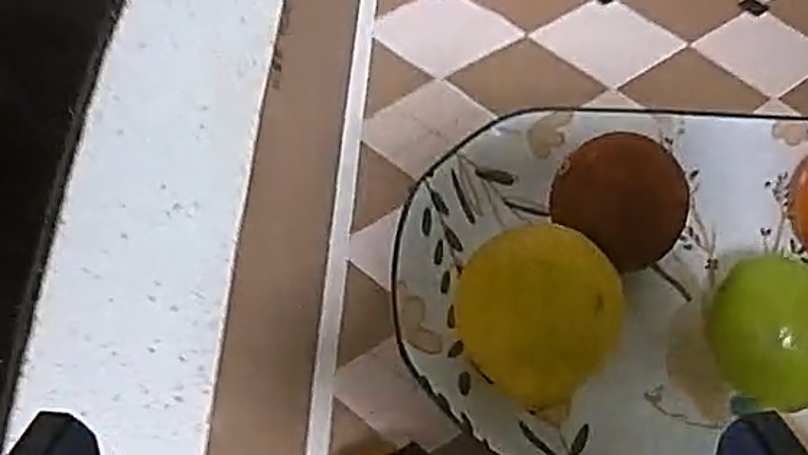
Prompt: If the robot kept only the left half of the image, would the lemon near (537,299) still be visible?
Response: no

Prompt: In the picture, is moving to the lemon from the centre a move away from or towards the left edge?
Response: away from

